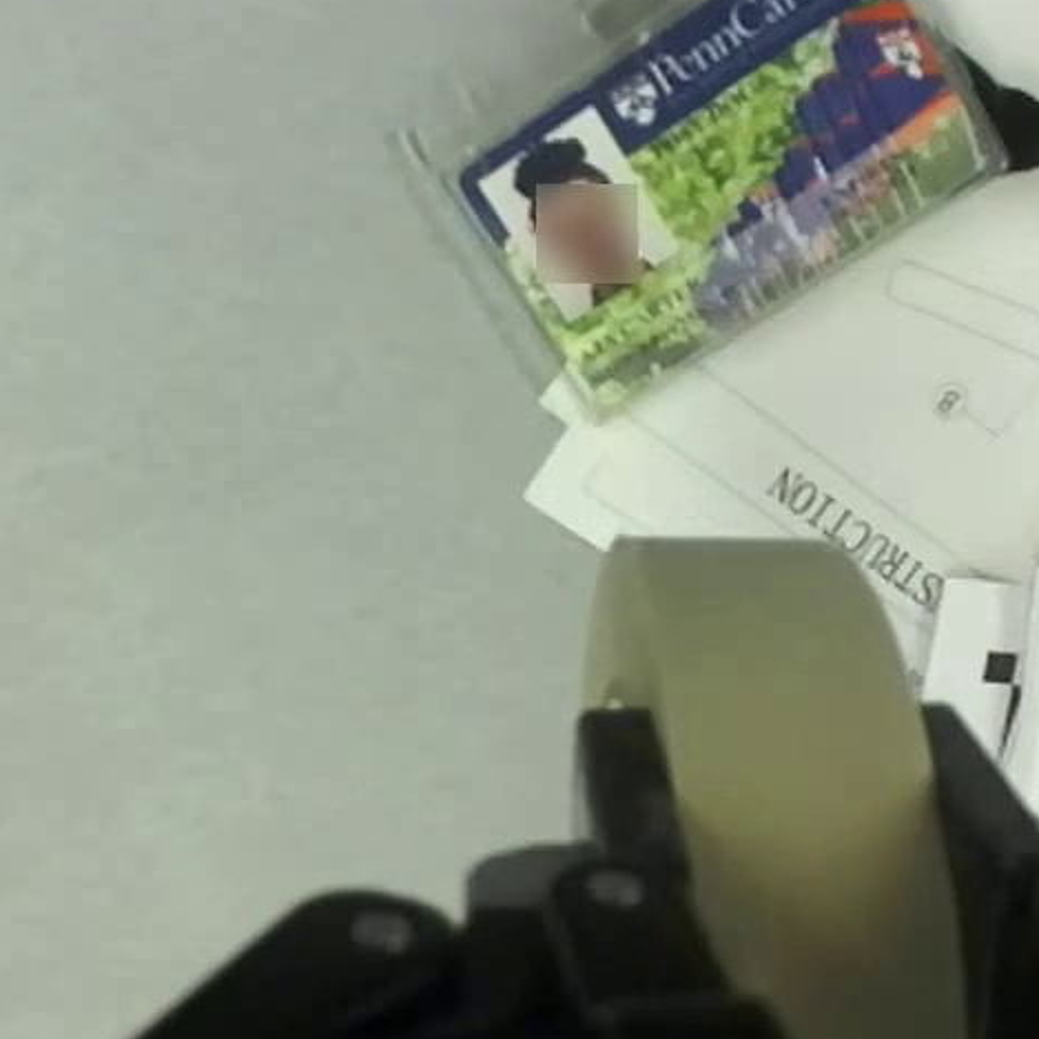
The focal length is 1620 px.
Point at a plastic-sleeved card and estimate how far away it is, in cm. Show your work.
Location: (774, 136)
Edges: (519, 296), (929, 32)
Span in pixels = √((929 − 519)² + (296 − 32)²) = 488 px
Physical span ≈ 8.8 cm
Distance from the camera = focal length × physical span / span in pixels = 1620 × 8.8 / 488 = 29.2 cm
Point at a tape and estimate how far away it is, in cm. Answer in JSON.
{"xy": [745, 645], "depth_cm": 17.1}
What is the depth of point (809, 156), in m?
0.302
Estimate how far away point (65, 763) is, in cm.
32.7
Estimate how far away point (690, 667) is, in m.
0.168
